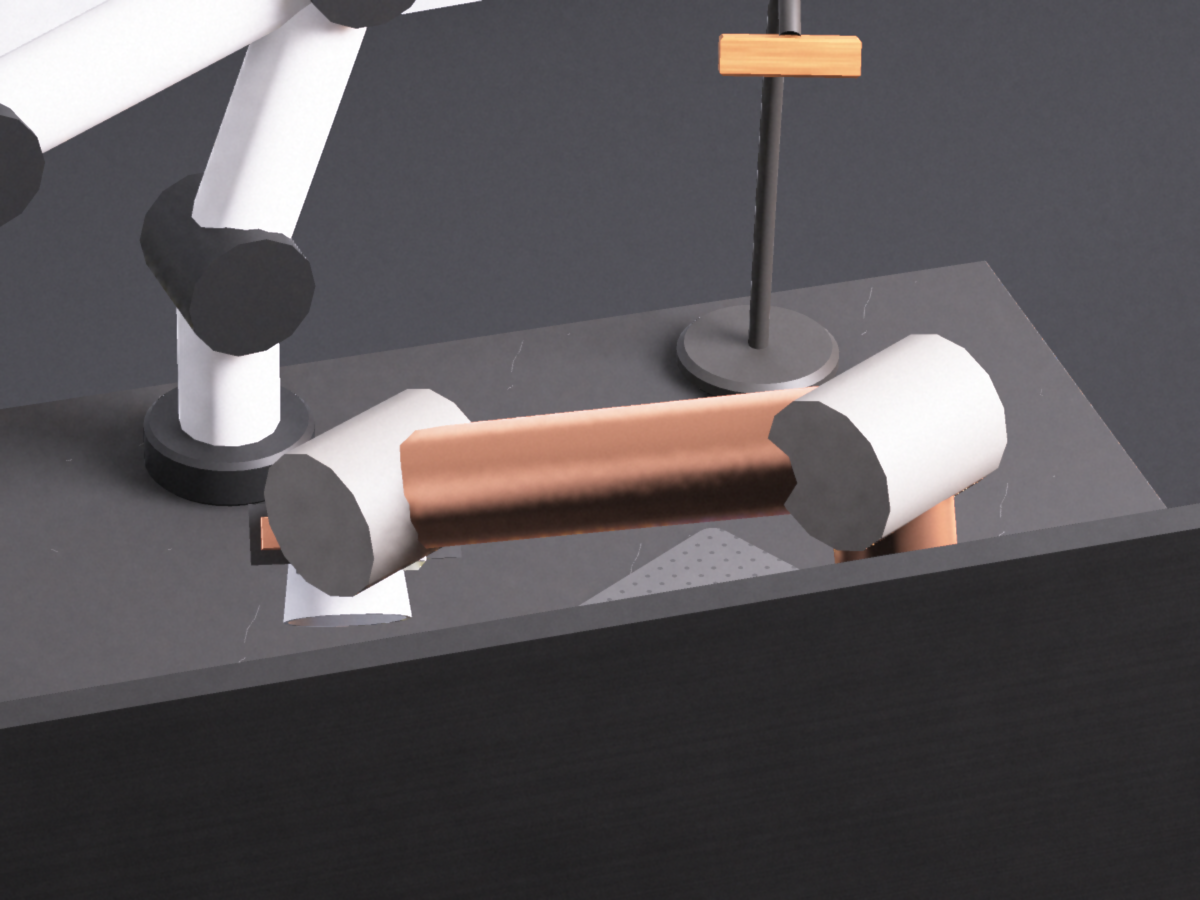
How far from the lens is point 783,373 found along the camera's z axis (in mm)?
3696

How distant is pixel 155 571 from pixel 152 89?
12.70 inches

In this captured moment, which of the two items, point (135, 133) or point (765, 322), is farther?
point (135, 133)

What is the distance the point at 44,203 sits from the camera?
5605 mm

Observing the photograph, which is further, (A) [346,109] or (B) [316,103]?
(A) [346,109]

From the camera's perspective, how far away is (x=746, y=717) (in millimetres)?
2560

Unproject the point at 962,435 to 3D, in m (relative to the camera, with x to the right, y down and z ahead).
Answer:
(0.188, -0.008, 2.759)

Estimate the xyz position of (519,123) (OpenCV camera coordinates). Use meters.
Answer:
(-0.087, -0.354, 5.772)

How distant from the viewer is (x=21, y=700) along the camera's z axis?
2.44 m

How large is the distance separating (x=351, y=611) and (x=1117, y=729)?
24.83 inches

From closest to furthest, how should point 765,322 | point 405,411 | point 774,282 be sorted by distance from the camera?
point 405,411 < point 765,322 < point 774,282

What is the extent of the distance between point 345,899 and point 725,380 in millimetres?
1194

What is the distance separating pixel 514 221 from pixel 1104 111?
0.69 m

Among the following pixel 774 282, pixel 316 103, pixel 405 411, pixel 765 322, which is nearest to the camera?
pixel 405 411

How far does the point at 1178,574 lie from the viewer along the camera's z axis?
259.8 centimetres

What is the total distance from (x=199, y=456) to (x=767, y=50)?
1.580 feet

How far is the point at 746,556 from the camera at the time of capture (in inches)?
139.25

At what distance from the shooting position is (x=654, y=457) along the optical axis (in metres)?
2.80

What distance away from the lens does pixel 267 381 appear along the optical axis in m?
3.56

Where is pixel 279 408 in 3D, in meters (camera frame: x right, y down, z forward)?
(-0.217, -0.028, 3.611)

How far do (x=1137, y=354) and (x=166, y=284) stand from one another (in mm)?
2068

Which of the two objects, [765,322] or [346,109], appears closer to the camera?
[765,322]

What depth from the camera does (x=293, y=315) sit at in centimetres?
351.5
